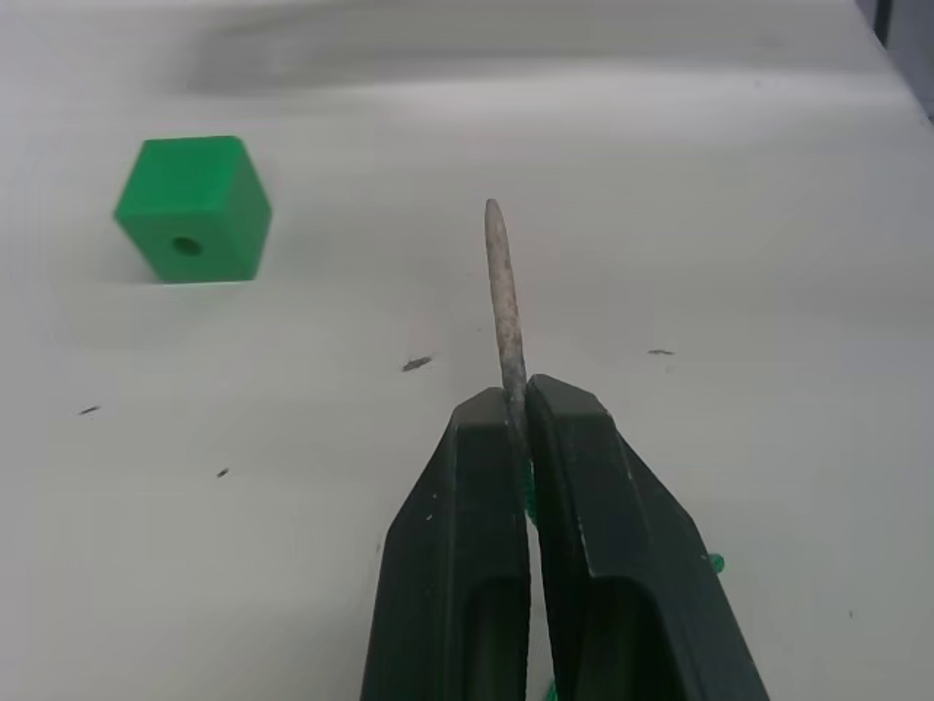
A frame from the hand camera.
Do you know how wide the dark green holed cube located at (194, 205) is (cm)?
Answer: About 4.2 centimetres
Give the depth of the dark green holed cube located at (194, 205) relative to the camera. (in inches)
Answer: About 5.7 inches
